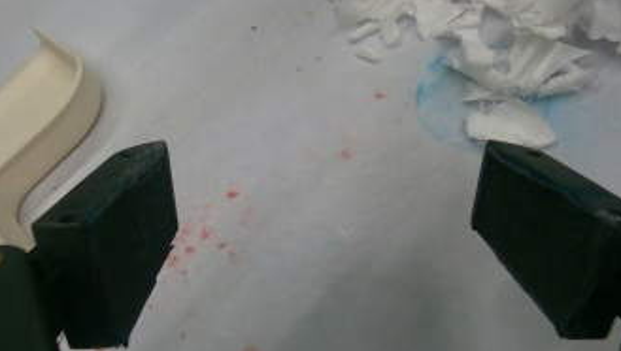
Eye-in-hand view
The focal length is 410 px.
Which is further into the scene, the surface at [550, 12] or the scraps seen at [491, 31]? The farther one is the scraps seen at [491, 31].
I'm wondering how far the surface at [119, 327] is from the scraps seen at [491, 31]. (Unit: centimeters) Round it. About 16 cm.
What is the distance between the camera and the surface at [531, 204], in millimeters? I'd estimate 82 mm.
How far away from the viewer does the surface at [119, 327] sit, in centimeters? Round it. 7 cm or so.
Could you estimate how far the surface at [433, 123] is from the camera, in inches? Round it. About 6 in.
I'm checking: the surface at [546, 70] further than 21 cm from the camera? no
